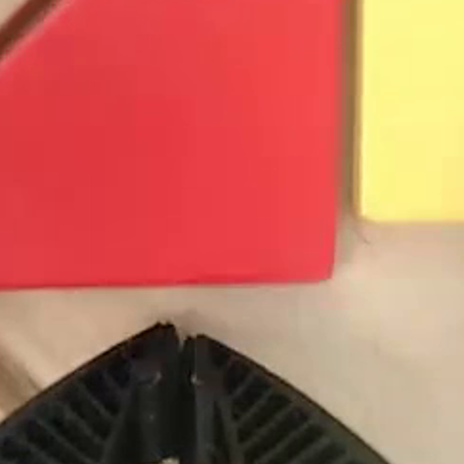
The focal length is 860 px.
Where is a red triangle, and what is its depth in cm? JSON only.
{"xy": [147, 142], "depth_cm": 12.4}
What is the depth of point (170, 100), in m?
0.124
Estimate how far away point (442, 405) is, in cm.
13.6
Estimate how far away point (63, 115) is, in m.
0.123
